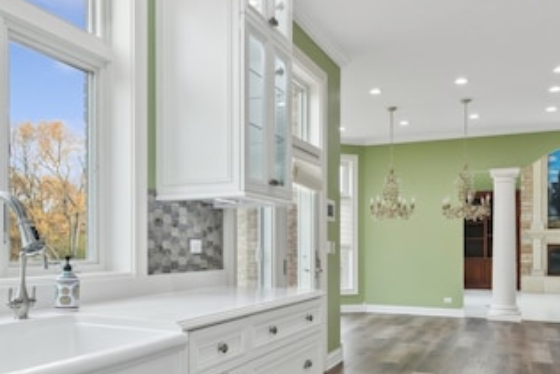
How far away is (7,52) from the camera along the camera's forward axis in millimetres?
2159

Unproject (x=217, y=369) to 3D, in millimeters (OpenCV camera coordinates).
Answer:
(-223, 646, 1950)

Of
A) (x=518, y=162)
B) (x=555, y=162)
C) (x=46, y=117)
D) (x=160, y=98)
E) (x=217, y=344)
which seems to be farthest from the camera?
(x=555, y=162)

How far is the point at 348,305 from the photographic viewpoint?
9669mm

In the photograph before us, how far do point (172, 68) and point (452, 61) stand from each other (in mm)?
3906

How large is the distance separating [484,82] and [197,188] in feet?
16.2

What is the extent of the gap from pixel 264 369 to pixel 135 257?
0.80 metres

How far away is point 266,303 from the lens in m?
2.32

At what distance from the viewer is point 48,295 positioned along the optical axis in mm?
2090

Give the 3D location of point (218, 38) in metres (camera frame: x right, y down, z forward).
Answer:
(-0.29, -0.68, 2.74)

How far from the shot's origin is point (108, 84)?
2.69m

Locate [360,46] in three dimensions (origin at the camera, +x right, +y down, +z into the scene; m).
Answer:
(0.73, -1.27, 5.53)

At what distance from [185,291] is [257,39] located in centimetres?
130

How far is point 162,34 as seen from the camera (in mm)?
2865

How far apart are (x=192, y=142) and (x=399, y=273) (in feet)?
24.6

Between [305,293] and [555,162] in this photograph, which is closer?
[305,293]

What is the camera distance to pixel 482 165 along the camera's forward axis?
9.34 meters

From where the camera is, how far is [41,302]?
206cm

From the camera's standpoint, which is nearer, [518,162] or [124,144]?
[124,144]

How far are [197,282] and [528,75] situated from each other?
4.86 m

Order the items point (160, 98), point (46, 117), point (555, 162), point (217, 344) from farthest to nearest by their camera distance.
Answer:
1. point (555, 162)
2. point (160, 98)
3. point (46, 117)
4. point (217, 344)

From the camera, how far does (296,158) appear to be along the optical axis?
15.2 feet

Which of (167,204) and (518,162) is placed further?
(518,162)
